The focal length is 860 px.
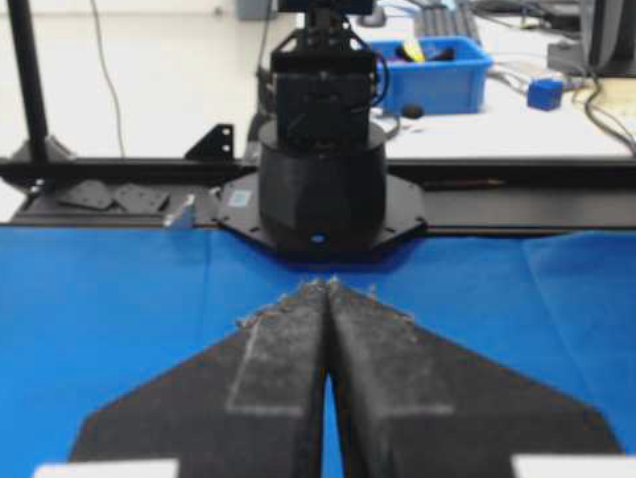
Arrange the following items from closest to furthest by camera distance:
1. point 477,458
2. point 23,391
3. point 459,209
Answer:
point 477,458 → point 23,391 → point 459,209

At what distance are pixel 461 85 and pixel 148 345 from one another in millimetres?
615

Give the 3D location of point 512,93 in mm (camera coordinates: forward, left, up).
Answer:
(1138, -255, 191)

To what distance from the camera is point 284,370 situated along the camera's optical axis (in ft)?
0.338

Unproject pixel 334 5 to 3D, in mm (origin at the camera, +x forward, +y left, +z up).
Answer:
(635, -12, 170)

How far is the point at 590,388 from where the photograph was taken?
56.0cm

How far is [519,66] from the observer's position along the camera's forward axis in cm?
124.1

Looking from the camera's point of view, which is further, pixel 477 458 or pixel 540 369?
pixel 540 369

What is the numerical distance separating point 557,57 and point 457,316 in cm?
74.0

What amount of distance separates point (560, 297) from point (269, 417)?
1.976ft

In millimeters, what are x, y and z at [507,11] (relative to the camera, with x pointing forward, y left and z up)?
(1529, -332, 399)

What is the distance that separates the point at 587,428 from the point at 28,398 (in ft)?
1.651

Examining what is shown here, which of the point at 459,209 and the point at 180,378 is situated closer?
the point at 180,378

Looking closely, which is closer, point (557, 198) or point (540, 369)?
point (540, 369)

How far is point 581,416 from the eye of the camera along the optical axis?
0.283 ft

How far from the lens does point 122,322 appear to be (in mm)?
611

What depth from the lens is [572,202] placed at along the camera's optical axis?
81.5 cm

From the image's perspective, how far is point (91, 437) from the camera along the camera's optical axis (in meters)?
0.080

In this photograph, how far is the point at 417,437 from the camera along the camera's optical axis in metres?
0.083

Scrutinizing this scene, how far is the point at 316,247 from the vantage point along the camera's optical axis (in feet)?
2.273

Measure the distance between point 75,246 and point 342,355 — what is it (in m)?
0.614

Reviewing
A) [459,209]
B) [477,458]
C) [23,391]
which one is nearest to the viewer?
[477,458]

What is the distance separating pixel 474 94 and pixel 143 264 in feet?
1.790
